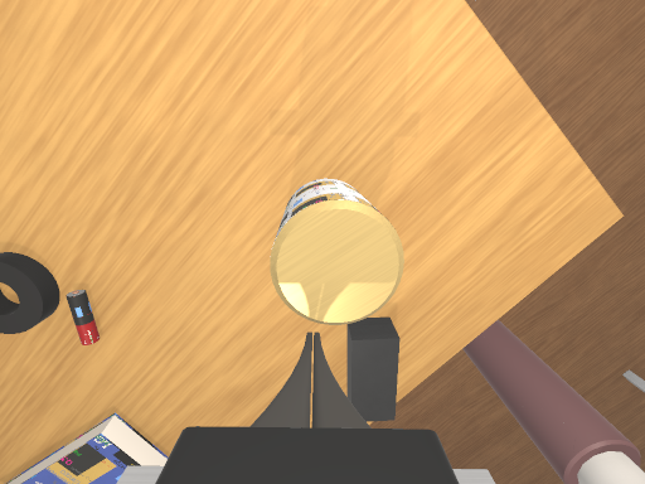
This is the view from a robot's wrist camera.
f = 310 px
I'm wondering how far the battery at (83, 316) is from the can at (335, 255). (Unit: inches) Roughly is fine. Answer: 10
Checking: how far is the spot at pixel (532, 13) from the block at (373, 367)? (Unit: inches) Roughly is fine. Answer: 42
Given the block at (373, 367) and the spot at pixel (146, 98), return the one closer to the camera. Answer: spot at pixel (146, 98)
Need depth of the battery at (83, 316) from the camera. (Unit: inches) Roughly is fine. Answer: 11
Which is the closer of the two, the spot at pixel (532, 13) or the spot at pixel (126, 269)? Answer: spot at pixel (126, 269)
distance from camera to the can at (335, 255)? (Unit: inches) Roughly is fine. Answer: 6
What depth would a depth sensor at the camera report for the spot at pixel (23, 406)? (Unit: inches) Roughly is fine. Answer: 12
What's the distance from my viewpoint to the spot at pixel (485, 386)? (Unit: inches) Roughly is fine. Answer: 49
